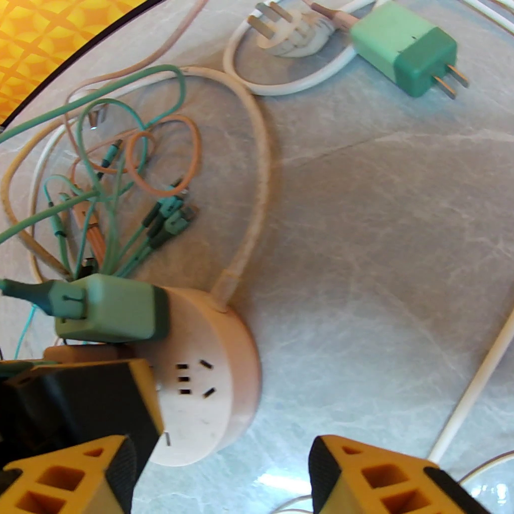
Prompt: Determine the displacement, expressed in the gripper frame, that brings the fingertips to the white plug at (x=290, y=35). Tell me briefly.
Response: Roughly 3.9 centimeters right, 13.4 centimeters up and 12.4 centimeters forward.

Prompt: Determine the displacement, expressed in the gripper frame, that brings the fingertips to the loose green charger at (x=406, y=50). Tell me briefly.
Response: Roughly 8.8 centimeters right, 12.9 centimeters up and 8.4 centimeters forward.

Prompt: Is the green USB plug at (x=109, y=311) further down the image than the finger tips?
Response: No.

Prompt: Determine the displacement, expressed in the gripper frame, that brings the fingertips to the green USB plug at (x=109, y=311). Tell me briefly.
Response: Roughly 4.7 centimeters left, 0.6 centimeters up and 6.1 centimeters forward.

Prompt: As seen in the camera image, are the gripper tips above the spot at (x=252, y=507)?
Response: Yes.

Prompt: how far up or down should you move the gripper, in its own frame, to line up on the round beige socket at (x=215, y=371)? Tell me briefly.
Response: Move 2.5 centimeters down.

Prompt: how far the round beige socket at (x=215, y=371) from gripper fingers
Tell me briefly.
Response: Roughly 6.3 centimeters.

